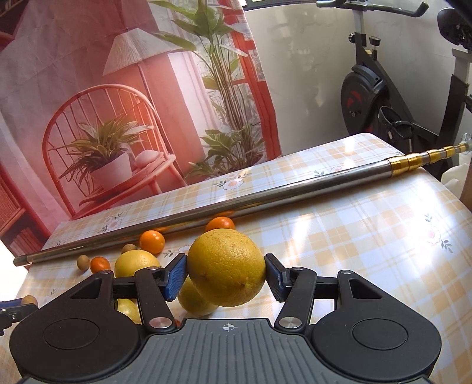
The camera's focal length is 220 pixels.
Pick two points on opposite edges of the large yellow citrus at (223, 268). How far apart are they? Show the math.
Real size ≈ 4.4 cm
Edges: (194, 287), (257, 247)
Apparent size = √((257 − 194)² + (287 − 247)²) = 75 px
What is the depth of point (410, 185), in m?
0.245
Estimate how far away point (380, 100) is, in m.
0.712
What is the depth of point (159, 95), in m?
0.643
